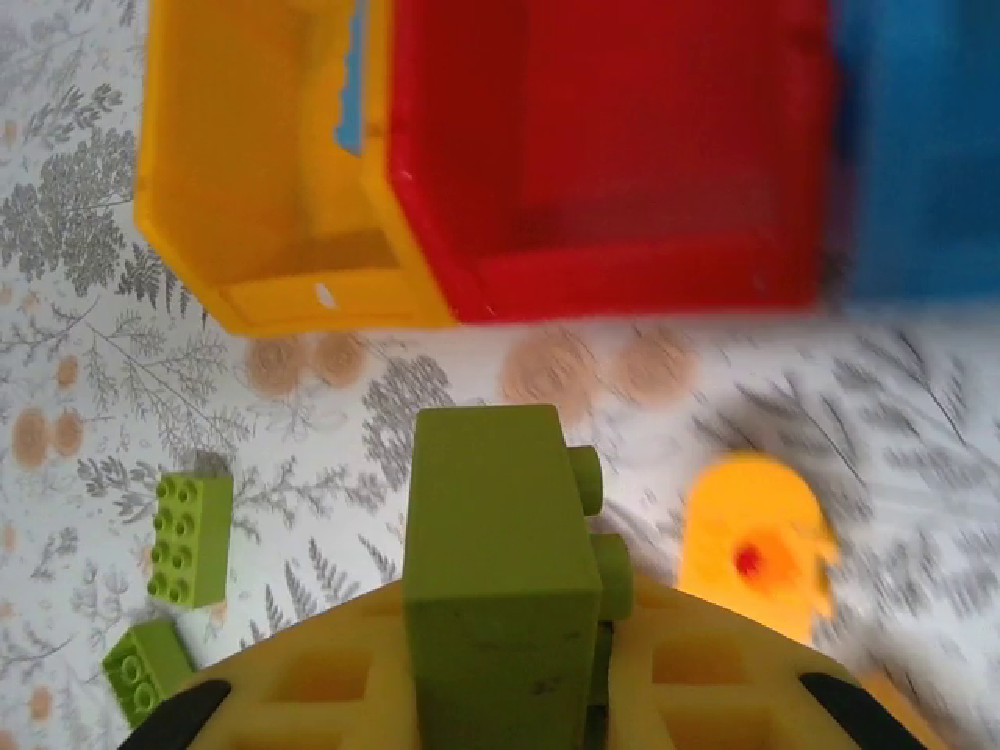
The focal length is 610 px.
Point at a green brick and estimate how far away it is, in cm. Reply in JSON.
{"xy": [502, 547], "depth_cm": 6.2}
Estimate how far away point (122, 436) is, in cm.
35.3
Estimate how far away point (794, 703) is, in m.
0.057
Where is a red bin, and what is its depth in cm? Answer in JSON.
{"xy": [625, 285], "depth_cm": 19.4}
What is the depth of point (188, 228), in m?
0.250
